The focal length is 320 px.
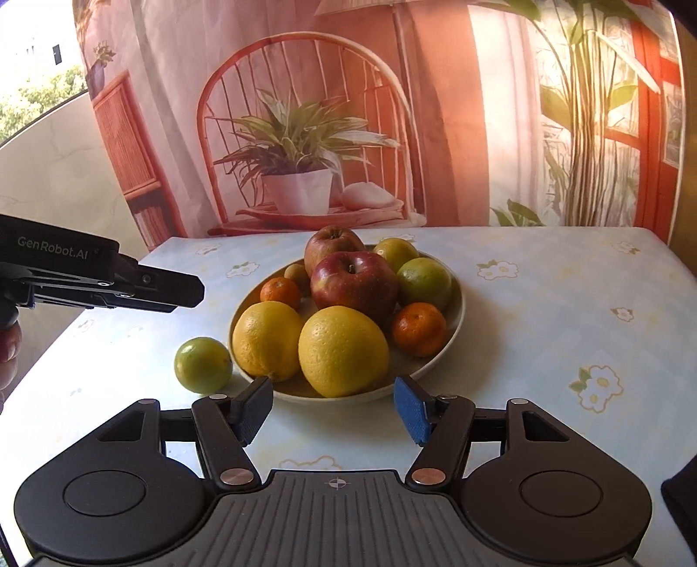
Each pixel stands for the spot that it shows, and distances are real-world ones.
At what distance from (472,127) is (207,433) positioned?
0.505m

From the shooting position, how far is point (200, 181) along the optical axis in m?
0.611

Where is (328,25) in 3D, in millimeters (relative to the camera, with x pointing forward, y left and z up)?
(351, 9, 414)

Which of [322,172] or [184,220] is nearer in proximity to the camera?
[322,172]

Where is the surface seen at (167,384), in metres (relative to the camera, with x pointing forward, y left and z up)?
(0.265, 0.152, -0.073)

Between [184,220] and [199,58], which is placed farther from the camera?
[184,220]

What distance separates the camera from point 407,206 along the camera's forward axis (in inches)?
20.28

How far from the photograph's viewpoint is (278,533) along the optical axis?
0.141ft

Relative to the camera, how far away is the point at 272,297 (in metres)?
0.285

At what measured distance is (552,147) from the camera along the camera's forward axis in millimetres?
370

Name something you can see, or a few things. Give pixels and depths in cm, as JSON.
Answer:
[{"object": "green fruit", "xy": [203, 365], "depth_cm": 22.4}, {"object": "plate", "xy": [455, 301], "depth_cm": 24.1}]

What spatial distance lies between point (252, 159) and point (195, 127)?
0.472 ft

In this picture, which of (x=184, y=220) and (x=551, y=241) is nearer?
(x=551, y=241)

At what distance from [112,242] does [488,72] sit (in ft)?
1.616

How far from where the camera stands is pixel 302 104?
1.479ft

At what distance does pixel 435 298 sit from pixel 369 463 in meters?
0.128

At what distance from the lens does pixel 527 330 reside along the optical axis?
226 millimetres

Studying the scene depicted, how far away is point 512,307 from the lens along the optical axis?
0.828ft
